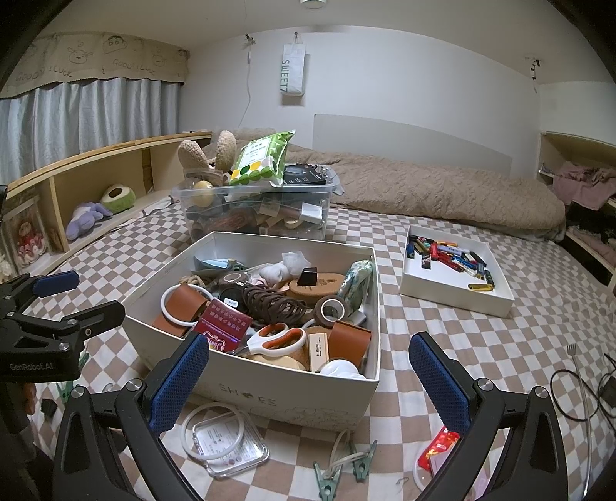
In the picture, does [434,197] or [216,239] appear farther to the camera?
[434,197]

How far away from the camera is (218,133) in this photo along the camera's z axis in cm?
108.2

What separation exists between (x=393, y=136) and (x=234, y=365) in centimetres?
122.2

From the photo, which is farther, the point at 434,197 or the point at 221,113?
the point at 221,113

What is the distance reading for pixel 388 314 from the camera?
407mm

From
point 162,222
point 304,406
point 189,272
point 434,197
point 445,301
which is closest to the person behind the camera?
point 304,406

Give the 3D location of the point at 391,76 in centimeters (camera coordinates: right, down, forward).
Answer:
(41.1, -95.2, 86.6)

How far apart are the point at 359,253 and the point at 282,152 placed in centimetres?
27.1

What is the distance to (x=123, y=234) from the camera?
2.009 feet

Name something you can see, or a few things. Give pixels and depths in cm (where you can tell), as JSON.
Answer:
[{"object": "white shoe box", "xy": [293, 401], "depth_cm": 19.7}, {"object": "white ring", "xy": [227, 439]}, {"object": "red packet", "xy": [443, 447], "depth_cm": 17.7}, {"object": "rolled blanket", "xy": [424, 193], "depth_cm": 82.5}]

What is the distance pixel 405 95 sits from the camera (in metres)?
0.907

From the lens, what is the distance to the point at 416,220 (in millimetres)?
852

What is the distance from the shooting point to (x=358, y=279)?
30.3cm

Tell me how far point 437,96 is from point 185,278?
1337mm

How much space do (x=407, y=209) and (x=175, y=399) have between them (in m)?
0.948

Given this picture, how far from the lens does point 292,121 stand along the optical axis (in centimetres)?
109.5

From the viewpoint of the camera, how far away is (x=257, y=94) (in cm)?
103.8

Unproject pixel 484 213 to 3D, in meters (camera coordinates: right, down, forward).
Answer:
(0.707, -0.207, 0.759)
